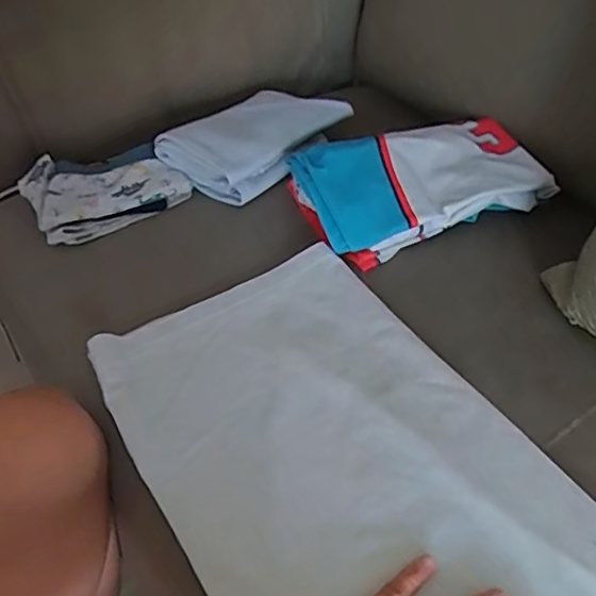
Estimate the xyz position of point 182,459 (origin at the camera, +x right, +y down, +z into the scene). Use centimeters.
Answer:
(-8.6, 11.9, 46.4)

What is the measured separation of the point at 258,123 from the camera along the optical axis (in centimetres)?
71.3

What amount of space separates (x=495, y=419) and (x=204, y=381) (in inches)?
9.04

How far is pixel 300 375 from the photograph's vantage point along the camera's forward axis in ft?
1.685

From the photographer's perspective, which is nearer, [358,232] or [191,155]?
[358,232]

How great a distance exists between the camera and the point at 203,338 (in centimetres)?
54.6

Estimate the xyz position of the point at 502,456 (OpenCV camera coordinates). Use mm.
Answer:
(148, 114, 453)

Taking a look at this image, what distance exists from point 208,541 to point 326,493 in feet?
0.285

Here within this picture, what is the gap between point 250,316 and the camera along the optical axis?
1.849ft

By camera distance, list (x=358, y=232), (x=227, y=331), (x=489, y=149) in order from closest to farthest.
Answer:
(x=227, y=331) < (x=358, y=232) < (x=489, y=149)

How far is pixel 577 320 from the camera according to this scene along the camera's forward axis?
0.552 meters

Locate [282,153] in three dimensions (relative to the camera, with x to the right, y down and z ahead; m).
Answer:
(-0.017, -0.158, 0.686)

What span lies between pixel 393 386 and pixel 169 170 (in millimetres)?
349

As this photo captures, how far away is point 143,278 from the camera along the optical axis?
2.280ft

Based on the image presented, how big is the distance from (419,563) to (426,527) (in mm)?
29

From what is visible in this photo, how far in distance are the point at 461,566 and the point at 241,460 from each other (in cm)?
16.7

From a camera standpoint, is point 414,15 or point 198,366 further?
point 414,15

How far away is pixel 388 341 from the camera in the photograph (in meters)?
0.538

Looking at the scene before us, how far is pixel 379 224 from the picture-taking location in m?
0.605

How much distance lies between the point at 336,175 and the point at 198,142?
0.168 metres

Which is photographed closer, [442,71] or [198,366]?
[198,366]

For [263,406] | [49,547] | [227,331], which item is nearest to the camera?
[49,547]

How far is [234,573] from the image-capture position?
1.337 feet
